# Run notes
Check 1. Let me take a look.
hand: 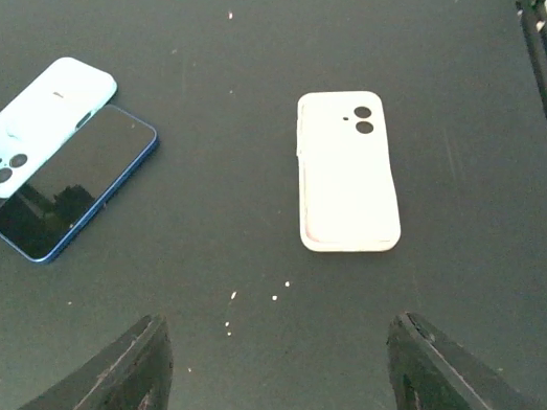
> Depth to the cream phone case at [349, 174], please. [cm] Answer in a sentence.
In camera coordinates, the cream phone case at [349, 174] has a depth of 34 centimetres.
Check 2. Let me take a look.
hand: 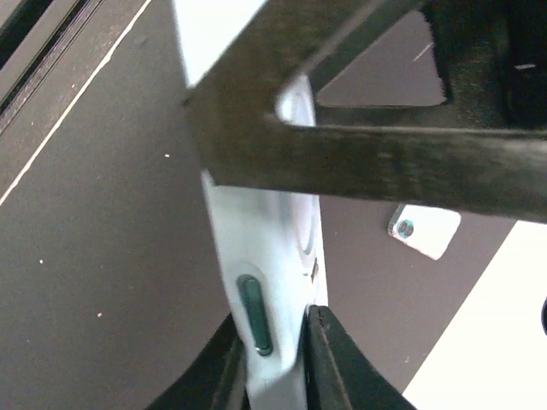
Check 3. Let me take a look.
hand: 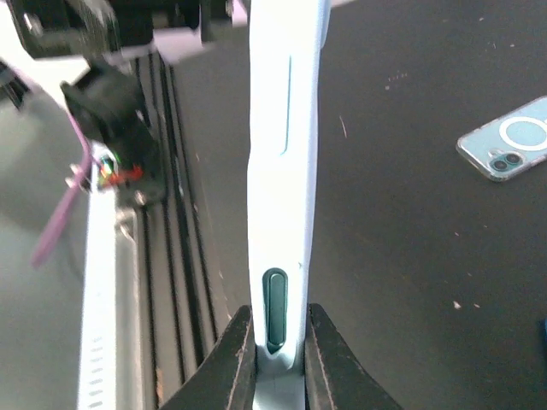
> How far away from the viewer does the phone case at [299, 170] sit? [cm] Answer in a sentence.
Along the camera's viewing axis, the phone case at [299, 170] is 6 centimetres out.
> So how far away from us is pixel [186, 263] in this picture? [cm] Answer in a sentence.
From where the picture was taken, pixel [186, 263] is about 41 centimetres away.
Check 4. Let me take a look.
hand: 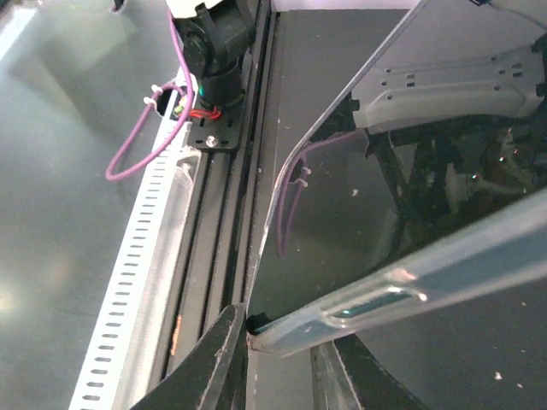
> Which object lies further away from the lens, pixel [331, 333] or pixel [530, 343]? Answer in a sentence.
Comparing pixel [331, 333] with pixel [530, 343], the object at greater depth is pixel [530, 343].
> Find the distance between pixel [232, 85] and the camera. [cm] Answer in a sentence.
The photo places pixel [232, 85] at a depth of 45 centimetres.
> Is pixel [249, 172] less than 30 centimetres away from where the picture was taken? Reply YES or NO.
NO
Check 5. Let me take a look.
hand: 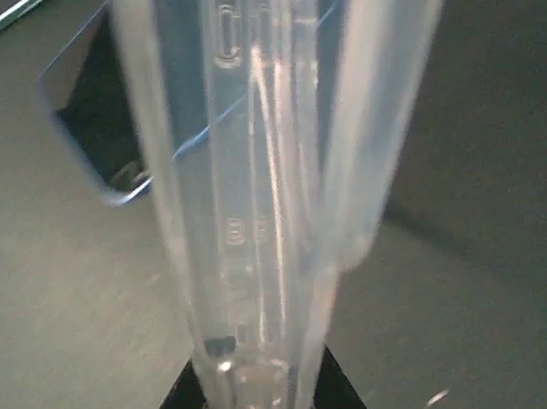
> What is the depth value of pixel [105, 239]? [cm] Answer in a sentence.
Along the camera's viewing axis, pixel [105, 239] is 23 centimetres out.
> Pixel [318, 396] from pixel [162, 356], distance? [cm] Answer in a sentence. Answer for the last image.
The distance separating pixel [318, 396] and pixel [162, 356] is roughly 17 centimetres.
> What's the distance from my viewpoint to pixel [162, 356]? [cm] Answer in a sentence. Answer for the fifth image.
Along the camera's viewing axis, pixel [162, 356] is 23 centimetres out.
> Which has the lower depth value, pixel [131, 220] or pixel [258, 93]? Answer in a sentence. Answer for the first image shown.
In the depth comparison of pixel [131, 220] and pixel [258, 93], the closer one is pixel [131, 220].
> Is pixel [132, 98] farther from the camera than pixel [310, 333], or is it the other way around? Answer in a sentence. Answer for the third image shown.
In terms of distance to the camera, between pixel [132, 98] and pixel [310, 333] the larger belongs to pixel [132, 98].
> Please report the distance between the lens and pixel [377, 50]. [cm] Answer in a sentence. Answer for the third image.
The scene depth at pixel [377, 50] is 56 centimetres.
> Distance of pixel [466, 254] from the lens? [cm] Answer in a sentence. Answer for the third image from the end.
Measured from the camera, pixel [466, 254] is 35 centimetres away.
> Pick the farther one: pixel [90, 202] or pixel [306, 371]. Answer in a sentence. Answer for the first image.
Comparing pixel [306, 371] and pixel [90, 202], the more distant object is pixel [90, 202].
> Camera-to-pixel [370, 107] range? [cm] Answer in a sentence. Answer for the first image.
Pixel [370, 107] is at a depth of 37 centimetres.
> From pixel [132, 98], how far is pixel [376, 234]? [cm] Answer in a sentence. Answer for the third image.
Measured point to point, pixel [132, 98] and pixel [376, 234] are 34 centimetres apart.
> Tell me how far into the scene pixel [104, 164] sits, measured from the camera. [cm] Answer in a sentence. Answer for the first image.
The photo places pixel [104, 164] at a depth of 35 centimetres.
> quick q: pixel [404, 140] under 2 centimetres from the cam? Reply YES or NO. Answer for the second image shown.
NO
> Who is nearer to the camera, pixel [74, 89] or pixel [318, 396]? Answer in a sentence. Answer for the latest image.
Between pixel [74, 89] and pixel [318, 396], the one closer to the camera is pixel [318, 396].
